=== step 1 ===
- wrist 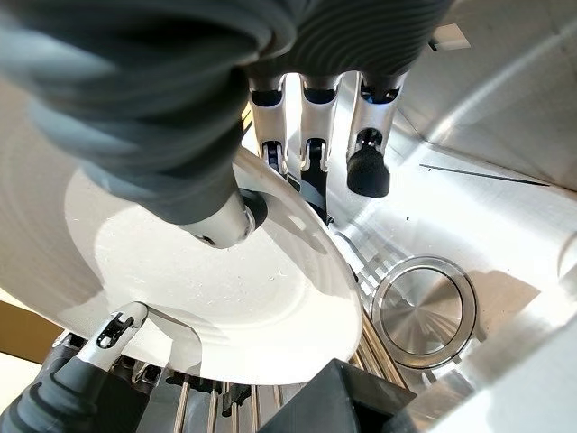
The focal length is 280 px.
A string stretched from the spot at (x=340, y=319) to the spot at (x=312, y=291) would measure 2.1 centimetres.
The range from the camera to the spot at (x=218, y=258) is 16.6 centimetres.
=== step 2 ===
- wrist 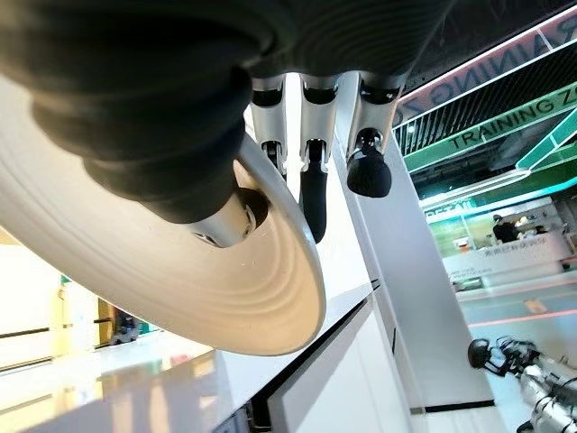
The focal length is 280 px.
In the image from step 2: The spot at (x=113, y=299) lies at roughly 19.3 centimetres from the camera.
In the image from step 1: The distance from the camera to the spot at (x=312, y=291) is 15.8 centimetres.
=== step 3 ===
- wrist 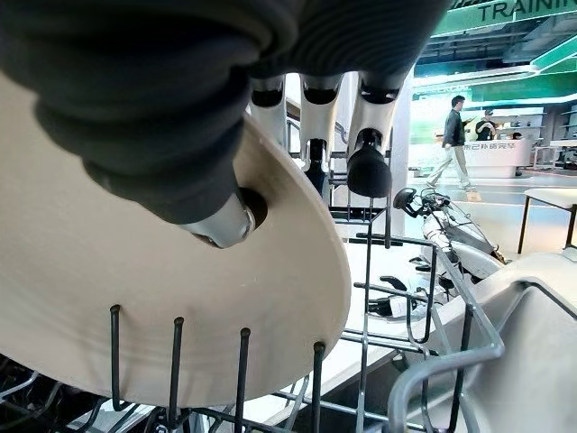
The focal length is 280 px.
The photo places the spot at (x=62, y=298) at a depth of 17.1 centimetres.
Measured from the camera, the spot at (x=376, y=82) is 9.5 centimetres away.
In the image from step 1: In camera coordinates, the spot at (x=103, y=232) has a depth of 16.4 centimetres.
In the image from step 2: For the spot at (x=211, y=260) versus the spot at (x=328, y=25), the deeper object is the spot at (x=211, y=260).
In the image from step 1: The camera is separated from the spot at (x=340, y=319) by 15.1 centimetres.
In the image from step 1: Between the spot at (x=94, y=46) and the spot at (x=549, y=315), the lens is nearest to the spot at (x=94, y=46).
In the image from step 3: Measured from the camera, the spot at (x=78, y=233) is 15.2 centimetres away.
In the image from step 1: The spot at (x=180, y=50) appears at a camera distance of 4.3 centimetres.
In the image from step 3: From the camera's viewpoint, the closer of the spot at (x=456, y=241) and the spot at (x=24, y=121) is the spot at (x=24, y=121).
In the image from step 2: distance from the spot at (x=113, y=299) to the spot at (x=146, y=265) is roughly 3.8 centimetres
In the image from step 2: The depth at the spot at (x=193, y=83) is 4.9 centimetres.
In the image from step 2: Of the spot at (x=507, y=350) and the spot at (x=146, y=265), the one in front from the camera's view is the spot at (x=146, y=265).
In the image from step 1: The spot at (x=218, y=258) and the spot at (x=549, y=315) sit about 14.6 centimetres from each other.
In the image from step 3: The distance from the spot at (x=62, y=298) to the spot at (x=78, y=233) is 4.8 centimetres.
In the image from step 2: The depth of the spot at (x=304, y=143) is 14.9 centimetres.
